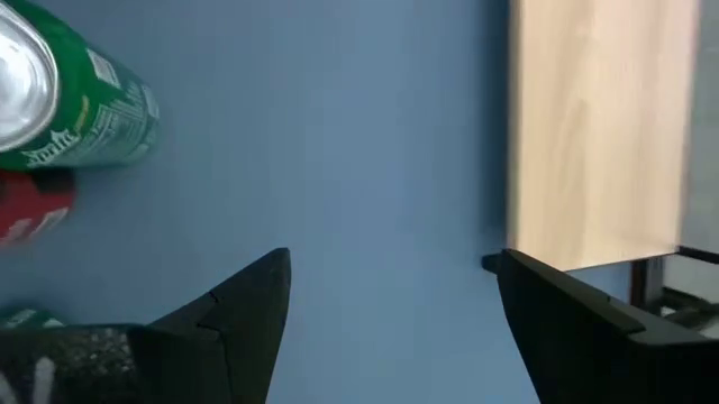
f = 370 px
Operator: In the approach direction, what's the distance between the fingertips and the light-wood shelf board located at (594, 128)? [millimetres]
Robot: about 218 millimetres
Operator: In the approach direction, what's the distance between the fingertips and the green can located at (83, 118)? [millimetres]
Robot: about 46 millimetres
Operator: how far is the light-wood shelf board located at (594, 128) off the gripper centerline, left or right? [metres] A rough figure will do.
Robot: right 0.19 metres
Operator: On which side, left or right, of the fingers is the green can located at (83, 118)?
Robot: left
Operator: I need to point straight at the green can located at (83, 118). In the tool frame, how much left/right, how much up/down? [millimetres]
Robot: left 120 millimetres, then up 38 millimetres
